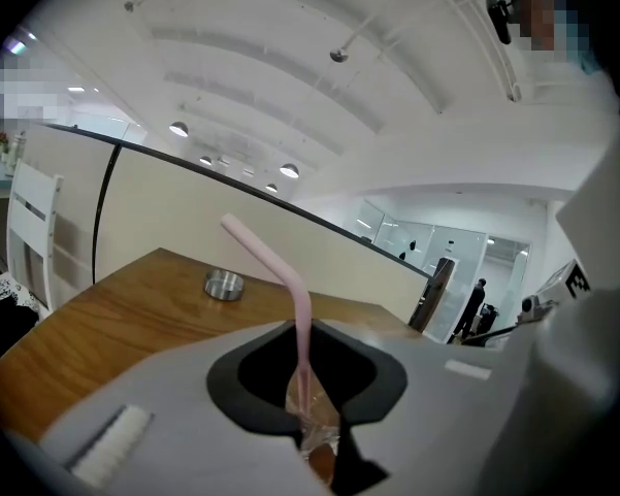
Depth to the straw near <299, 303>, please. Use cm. The straw near <299, 303> sits about 9.4 centimetres away.
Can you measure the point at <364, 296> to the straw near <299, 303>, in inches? Around 30.3 inches.
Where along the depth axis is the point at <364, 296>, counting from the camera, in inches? Its depth is about 30.3 inches.
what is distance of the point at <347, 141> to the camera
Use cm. The point at <347, 141> sits about 362.7 centimetres away.
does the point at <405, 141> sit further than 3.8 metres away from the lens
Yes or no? No.
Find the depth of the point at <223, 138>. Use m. Estimated at 4.399 metres.
